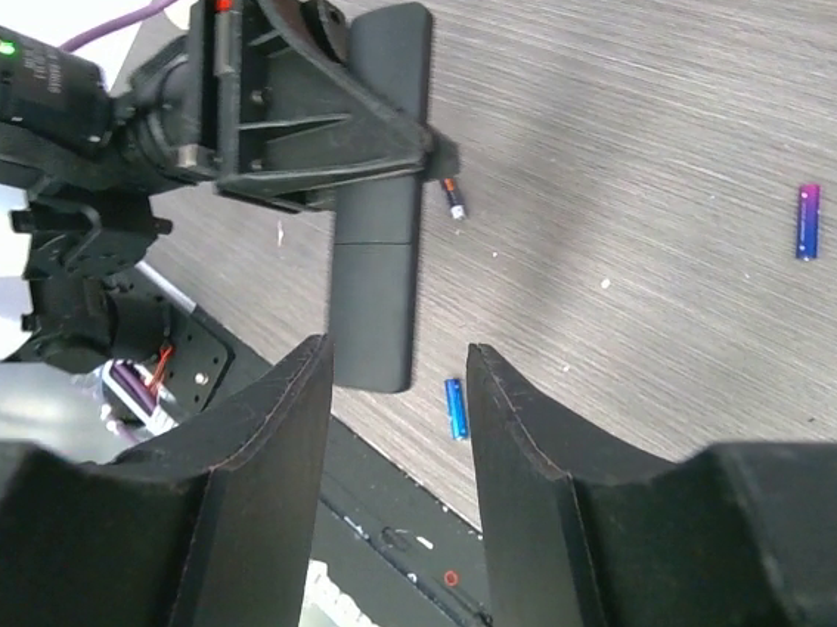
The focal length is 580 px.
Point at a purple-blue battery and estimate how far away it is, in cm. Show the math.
Pixel: (808, 211)
Edge pixels: (805, 260), (810, 185)
Size in pixels = sqrt((810 - 805)**2 + (260 - 185)**2) = 75 px
True size ~ 4.4 cm
Depth = focal length * true size / size in pixels = 580 * 4.4 / 75 = 34.0 cm
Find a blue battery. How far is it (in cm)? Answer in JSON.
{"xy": [453, 387], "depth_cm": 41.2}
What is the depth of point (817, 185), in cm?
32.8
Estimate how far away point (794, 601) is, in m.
0.030
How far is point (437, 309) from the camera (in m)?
0.433
